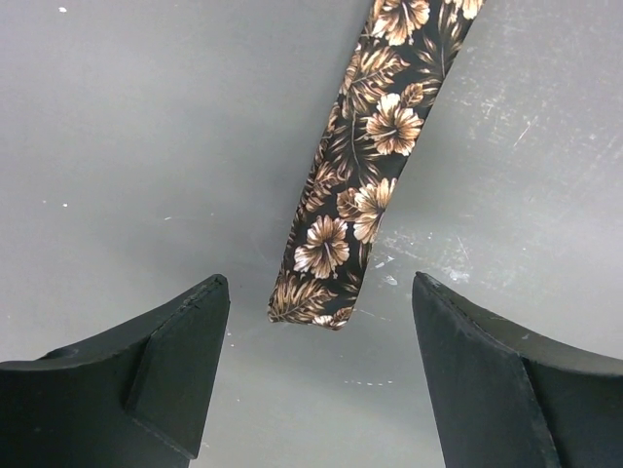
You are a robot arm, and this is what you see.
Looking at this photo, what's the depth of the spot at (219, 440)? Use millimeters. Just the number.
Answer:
279
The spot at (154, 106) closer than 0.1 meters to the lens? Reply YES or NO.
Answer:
NO
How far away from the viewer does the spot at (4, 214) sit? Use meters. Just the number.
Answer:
0.243
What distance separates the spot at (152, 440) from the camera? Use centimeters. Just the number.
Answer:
8.4
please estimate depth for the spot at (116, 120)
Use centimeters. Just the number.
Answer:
20.1
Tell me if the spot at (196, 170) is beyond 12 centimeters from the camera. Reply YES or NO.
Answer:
YES
